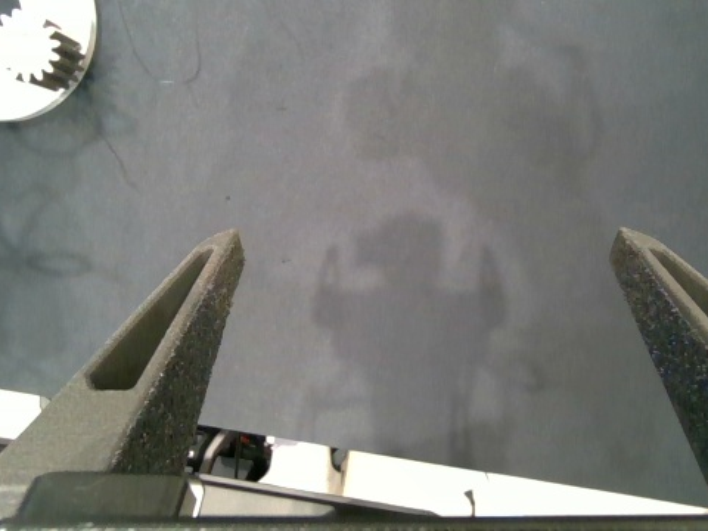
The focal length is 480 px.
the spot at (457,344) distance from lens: 335 millimetres
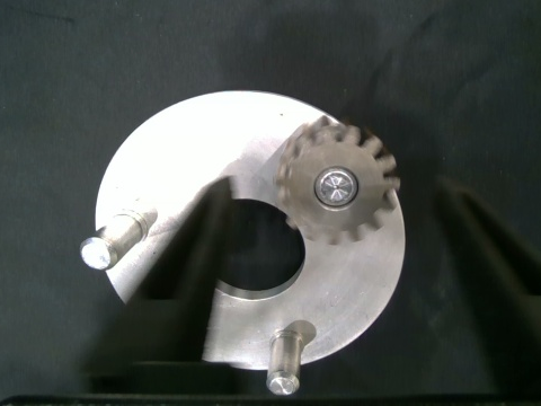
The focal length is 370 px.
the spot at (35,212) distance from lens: 179 millimetres
